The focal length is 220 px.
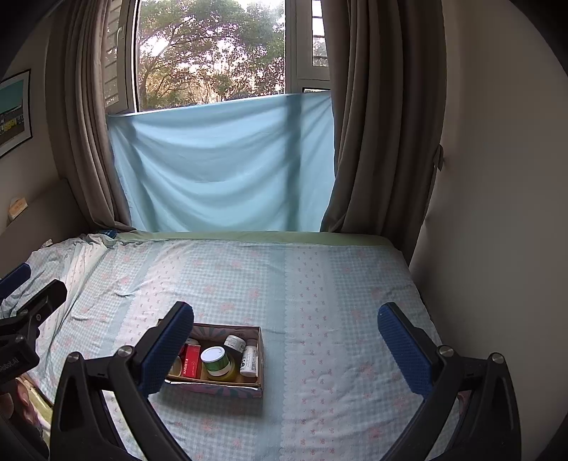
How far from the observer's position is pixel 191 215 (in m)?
1.222

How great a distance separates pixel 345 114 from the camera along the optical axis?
705 millimetres

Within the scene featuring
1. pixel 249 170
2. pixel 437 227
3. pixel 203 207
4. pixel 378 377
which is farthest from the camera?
pixel 203 207

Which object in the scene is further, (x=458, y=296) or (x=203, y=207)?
(x=203, y=207)

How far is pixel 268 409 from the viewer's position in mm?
443

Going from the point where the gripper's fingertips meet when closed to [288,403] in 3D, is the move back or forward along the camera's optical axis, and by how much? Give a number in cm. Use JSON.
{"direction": "forward", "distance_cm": 32.7}

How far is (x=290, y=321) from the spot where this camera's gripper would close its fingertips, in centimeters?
57.2

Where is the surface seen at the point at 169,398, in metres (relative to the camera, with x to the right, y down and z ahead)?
(-0.324, 0.437, 0.431)

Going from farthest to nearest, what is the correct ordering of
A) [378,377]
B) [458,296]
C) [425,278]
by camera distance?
[425,278]
[458,296]
[378,377]

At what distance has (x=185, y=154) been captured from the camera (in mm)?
1002

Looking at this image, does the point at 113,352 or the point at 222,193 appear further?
the point at 222,193

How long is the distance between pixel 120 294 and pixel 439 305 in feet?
4.488

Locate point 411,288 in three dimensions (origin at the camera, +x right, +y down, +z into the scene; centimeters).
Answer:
(49.8, 18.0, 74.4)

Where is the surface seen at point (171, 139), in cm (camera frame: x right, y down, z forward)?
(-60.0, -54.9, 94.5)

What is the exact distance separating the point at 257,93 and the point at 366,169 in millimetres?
628

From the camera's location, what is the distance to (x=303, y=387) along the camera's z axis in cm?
49.4

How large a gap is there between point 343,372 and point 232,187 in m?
0.996

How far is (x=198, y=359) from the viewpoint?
0.515 meters

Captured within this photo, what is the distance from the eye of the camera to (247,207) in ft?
3.898

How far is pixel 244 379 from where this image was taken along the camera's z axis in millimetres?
508

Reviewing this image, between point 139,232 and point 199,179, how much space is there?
0.467 m

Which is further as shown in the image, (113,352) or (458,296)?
(458,296)

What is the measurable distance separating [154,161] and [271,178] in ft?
2.262

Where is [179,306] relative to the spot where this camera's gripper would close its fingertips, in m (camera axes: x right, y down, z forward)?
(-0.055, -0.004, -0.031)

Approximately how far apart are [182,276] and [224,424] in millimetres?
587

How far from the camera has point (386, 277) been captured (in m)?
0.783

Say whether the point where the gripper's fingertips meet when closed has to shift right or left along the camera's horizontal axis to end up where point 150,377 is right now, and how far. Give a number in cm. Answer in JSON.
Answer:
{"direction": "left", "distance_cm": 5.4}
